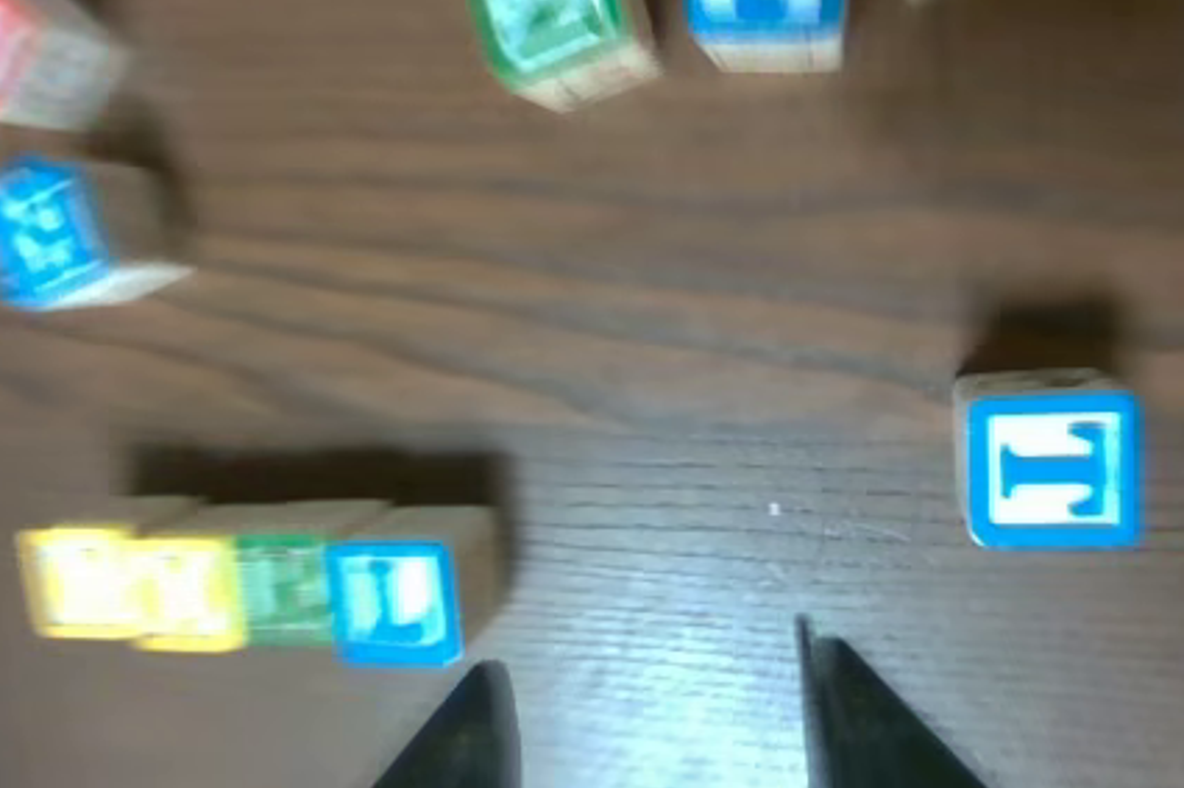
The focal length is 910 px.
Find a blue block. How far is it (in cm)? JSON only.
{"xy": [394, 580], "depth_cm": 21.2}
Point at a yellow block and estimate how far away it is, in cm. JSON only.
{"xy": [193, 619], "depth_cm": 22.9}
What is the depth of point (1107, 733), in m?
0.21
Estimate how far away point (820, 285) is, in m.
0.21
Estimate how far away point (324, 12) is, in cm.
22.7
